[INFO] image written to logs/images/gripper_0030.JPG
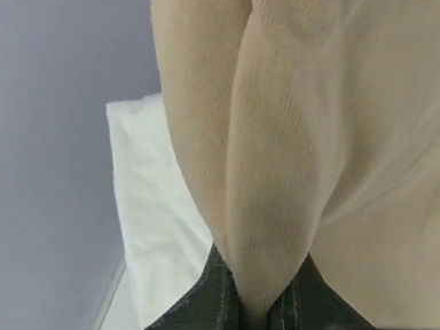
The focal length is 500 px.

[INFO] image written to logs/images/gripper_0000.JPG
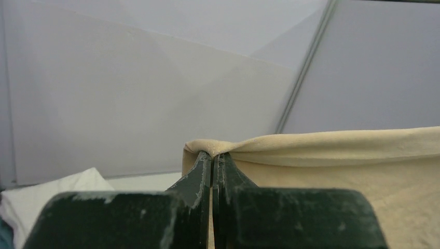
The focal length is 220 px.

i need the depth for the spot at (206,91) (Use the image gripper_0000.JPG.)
approximately 37.7 inches

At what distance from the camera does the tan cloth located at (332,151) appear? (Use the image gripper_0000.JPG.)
approximately 7.9 inches

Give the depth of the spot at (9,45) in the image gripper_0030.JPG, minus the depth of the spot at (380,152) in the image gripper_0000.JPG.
8.7 inches

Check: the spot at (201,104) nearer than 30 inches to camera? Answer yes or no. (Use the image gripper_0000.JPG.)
no

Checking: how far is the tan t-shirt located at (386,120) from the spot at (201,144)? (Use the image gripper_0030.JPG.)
approximately 2.4 inches

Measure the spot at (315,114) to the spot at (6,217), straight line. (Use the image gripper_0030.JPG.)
approximately 16.9 inches

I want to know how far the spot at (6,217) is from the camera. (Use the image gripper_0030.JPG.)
approximately 18.7 inches

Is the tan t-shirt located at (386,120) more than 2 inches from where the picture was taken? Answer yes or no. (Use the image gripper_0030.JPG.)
yes

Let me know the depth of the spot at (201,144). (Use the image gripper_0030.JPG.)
approximately 4.5 inches

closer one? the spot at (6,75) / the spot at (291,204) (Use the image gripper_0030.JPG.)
the spot at (291,204)

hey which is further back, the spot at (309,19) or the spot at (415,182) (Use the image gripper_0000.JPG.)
the spot at (309,19)

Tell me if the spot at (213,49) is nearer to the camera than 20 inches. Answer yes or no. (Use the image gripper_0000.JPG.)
no

